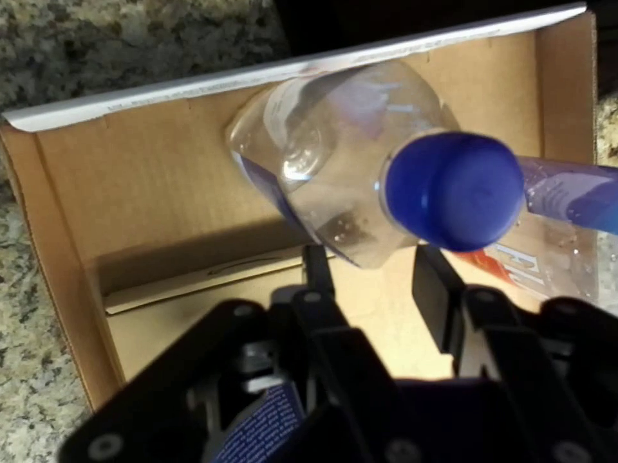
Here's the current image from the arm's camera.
Q1. Please tell me the depth of point (231,308) as seen from the camera. In cm, please. Leave out the unit.
A1. 11.8

Q2. For this image, determine the depth of the cardboard tray @ (184,168). In cm, please. Leave out the unit.
A2. 26.7

Q3. What's the camera depth reading for point (172,364) in cm? Leave out the unit.
A3. 9.8

Q4. Kindly provide the distance between the cardboard tray @ (184,168) and point (172,364). In cm, please. Leave out the unit.
A4. 18.6

Q5. Give an estimate of the distance between point (177,253) and point (466,35). In cm, please. Leave out the unit.
A5. 20.7

Q6. How far back from the lens is point (87,340) in cm? Leave out the unit.
A6. 24.9

Q7. Need the closer of point (177,253) and point (310,339) to the camera.
A7. point (310,339)

Q8. What's the distance from my viewpoint to point (28,302) in cm? Leave out the unit.
A8. 26.2

